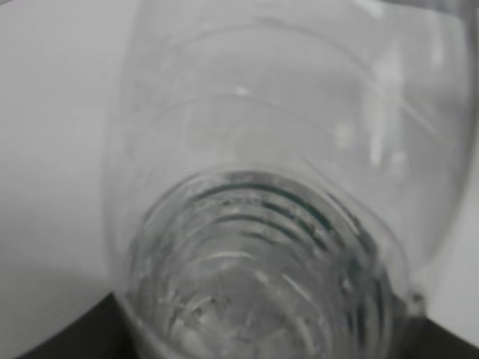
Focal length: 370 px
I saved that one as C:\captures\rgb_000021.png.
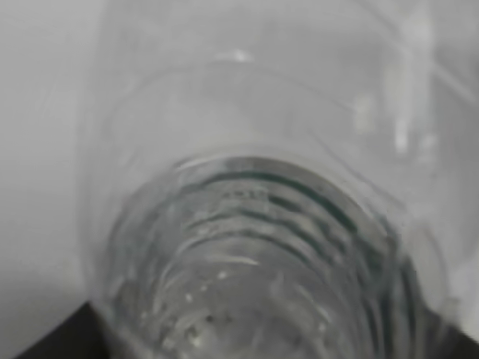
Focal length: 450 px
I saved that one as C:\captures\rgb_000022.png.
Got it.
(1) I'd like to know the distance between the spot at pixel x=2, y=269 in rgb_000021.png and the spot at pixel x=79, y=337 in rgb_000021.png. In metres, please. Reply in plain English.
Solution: Best guess: 0.083 m.
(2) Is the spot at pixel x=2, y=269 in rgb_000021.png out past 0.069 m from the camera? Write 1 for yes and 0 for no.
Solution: 1
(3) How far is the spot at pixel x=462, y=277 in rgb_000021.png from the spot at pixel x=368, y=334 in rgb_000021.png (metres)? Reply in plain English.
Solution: I get 0.121 m.
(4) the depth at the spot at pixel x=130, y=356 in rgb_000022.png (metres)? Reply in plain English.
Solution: Its depth is about 0.078 m.
